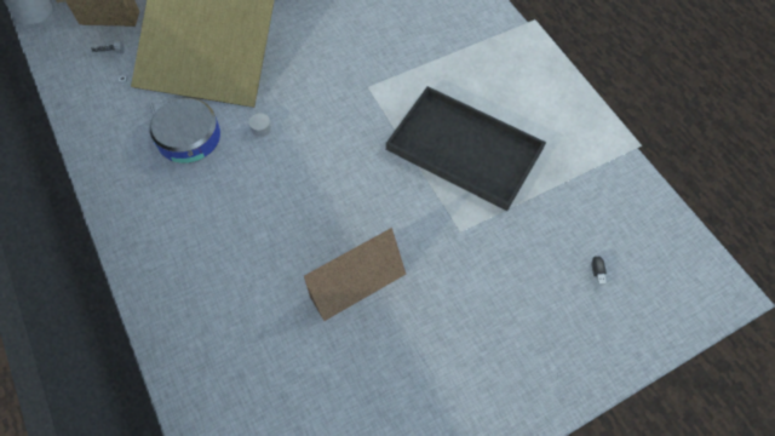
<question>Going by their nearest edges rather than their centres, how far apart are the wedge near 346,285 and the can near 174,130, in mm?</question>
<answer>241</answer>
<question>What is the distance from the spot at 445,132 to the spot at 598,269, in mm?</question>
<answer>265</answer>
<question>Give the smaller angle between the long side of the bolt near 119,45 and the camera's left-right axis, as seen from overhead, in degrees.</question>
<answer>8</answer>
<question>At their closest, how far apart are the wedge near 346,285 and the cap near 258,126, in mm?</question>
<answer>232</answer>
